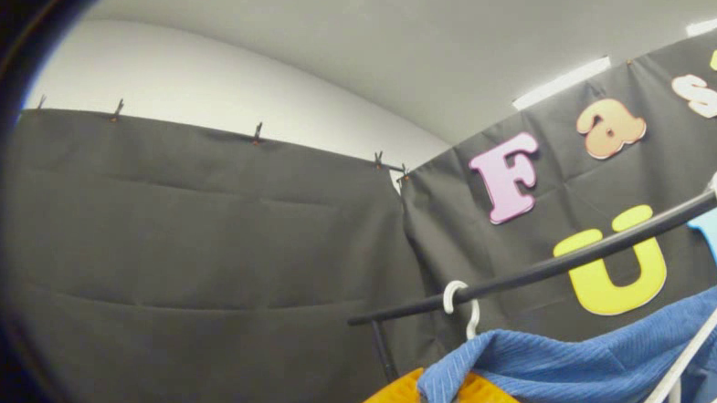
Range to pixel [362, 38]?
77.3 in
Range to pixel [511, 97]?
96.2 in
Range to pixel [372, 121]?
83.6 in
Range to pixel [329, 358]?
30.0 in
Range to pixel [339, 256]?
40.2 in
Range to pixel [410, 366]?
32.6 in
